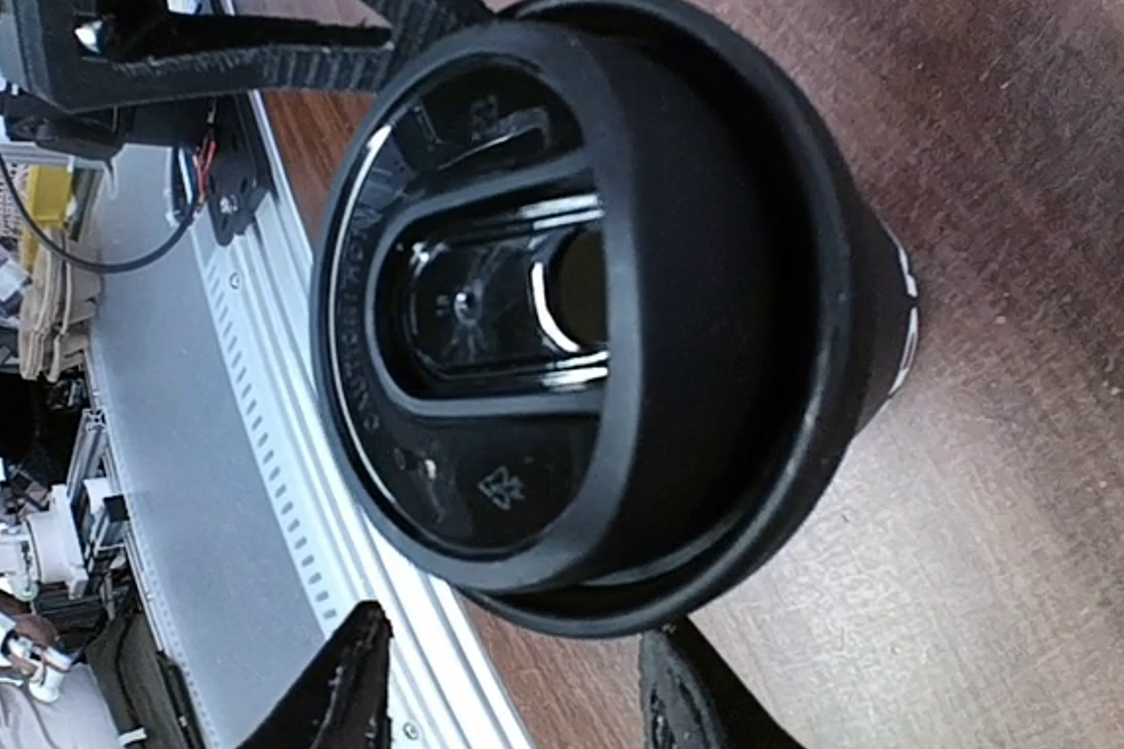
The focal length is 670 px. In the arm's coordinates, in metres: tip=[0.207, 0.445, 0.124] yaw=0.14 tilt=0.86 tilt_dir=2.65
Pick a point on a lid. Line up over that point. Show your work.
Lid: pixel (557, 305)
Where the gripper would land: (780, 484)
Error right in the picture ≈ 0.018 m, after correcting for the viewing angle (in raw pixels, the point is left of the landing spot)
Error up in the picture ≈ 0.051 m
Picture right, in the arm's axes = (cos(yaw), sin(yaw)) = (cos(0.14), sin(0.14)) = (0.990, 0.140)
Picture up, in the arm's axes = (-sin(yaw), cos(yaw)) = (-0.140, 0.990)
Move = error right * picture right + error up * picture up = 0.018 * (0.990, 0.140) + 0.051 * (-0.140, 0.990) = (0.011, 0.053) m
New position = tip + move = (0.207, 0.445) + (0.011, 0.053) = (0.218, 0.498) m
Distance to move = sqrt(0.011^2 + 0.053^2) = 0.054 m
Already lined up (within 0.02 m)? 0.054 >= 0.02, so no
